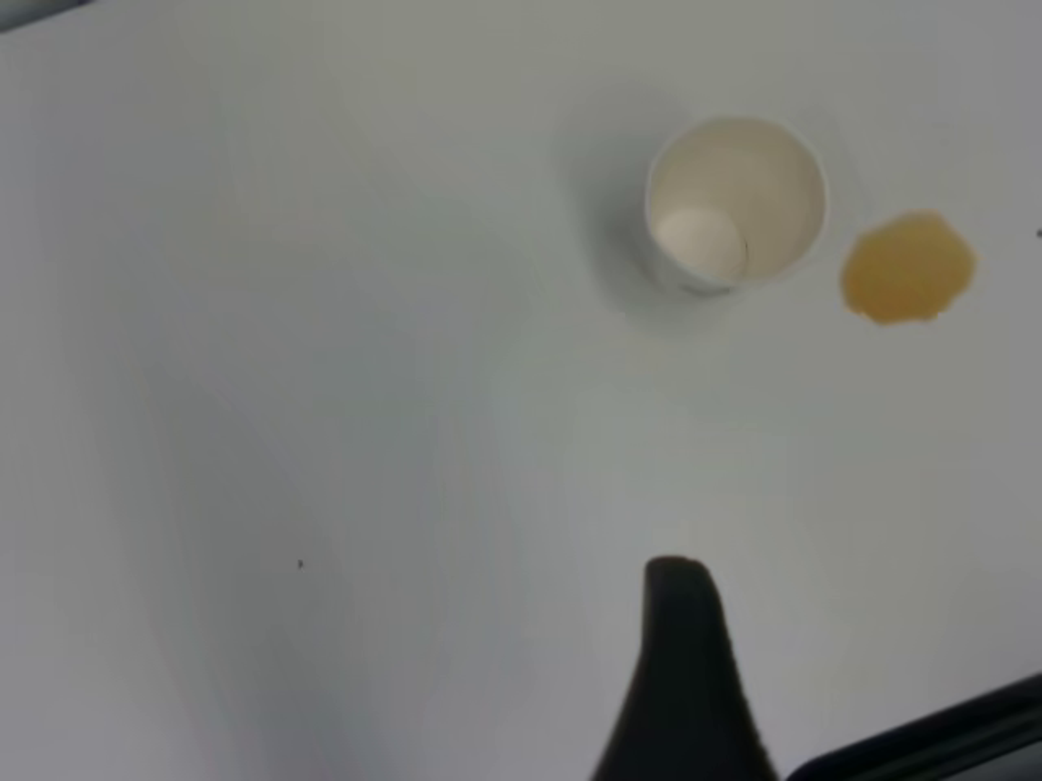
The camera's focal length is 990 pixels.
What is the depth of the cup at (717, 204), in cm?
57.1
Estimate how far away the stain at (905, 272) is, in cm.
59.7
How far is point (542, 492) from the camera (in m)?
0.59
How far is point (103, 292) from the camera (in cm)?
59.9
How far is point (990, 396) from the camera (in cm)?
59.8
